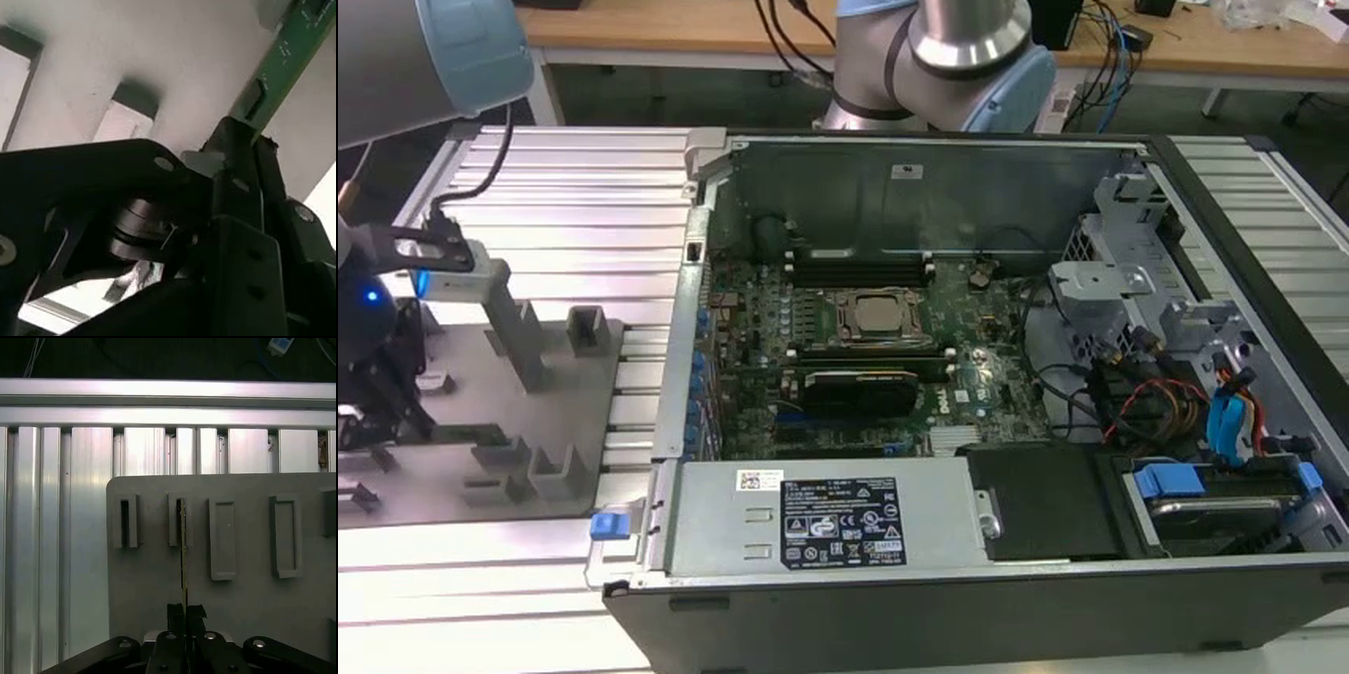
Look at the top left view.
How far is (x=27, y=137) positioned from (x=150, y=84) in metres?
0.055

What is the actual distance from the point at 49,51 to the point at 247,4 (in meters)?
0.072

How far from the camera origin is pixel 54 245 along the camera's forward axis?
0.096 meters

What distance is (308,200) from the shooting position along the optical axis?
0.707 feet

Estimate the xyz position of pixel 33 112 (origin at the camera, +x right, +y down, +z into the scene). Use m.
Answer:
(-0.051, -0.021, 0.199)

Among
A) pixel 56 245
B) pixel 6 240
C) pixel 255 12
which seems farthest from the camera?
pixel 255 12

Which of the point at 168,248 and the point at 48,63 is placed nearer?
the point at 168,248

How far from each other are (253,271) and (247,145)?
6.4cm

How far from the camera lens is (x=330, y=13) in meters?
0.145

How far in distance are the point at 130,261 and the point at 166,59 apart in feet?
0.309

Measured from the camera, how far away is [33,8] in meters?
0.180

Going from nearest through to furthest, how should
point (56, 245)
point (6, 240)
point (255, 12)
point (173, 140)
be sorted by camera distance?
point (6, 240) < point (56, 245) < point (255, 12) < point (173, 140)

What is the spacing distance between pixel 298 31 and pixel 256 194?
61 mm

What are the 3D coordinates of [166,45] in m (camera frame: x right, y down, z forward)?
(0.000, -0.043, 0.182)

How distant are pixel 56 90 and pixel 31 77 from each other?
10 mm

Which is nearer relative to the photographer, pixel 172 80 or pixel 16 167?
pixel 16 167

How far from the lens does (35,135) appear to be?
0.204 meters

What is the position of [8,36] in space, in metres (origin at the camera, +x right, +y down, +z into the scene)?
(-0.056, -0.046, 0.183)

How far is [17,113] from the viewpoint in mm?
194

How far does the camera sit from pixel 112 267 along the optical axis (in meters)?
0.108

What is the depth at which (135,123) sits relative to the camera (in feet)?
0.613

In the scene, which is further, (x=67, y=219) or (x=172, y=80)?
(x=172, y=80)

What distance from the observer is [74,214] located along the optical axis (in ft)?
0.316
